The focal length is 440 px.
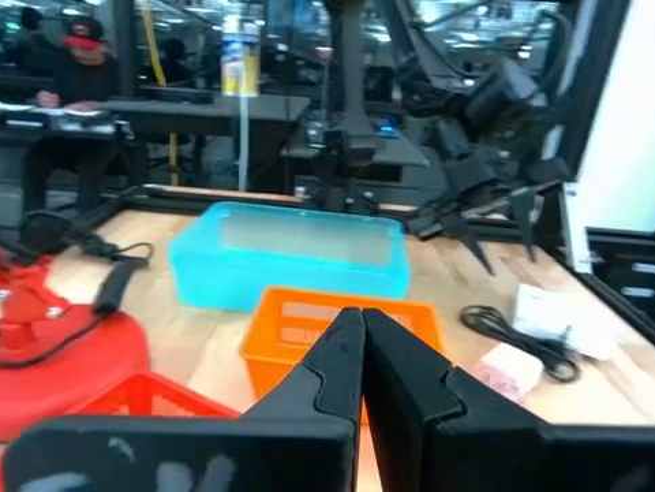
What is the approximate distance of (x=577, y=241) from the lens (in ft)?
2.283

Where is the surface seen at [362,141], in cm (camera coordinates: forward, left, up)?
(70.3, -5.4, 16.5)

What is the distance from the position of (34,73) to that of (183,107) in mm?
2749

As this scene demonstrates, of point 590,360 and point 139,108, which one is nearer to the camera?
point 590,360

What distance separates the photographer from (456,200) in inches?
21.77

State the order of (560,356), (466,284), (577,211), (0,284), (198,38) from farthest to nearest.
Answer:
(198,38) → (577,211) → (466,284) → (560,356) → (0,284)

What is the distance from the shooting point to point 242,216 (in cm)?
61.2

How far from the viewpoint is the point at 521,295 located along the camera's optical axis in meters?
0.532

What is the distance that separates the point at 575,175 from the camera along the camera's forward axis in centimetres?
72.0

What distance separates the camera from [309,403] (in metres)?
0.061

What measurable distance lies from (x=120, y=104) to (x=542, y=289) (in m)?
0.987

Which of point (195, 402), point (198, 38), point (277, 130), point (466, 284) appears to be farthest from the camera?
point (198, 38)

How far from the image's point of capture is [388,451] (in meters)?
0.078

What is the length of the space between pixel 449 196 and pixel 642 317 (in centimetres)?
27.0

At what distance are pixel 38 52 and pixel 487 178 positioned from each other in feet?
11.624

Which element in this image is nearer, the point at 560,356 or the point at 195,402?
the point at 195,402

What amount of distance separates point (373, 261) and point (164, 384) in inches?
15.37

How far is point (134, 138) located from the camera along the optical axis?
3.559 feet

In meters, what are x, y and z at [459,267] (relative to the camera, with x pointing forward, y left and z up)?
(0.648, -0.190, -0.031)

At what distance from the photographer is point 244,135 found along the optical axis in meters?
1.024

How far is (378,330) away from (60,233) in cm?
58.9

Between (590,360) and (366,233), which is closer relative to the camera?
(590,360)

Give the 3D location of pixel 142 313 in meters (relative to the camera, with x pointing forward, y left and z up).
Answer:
(0.449, 0.192, -0.070)
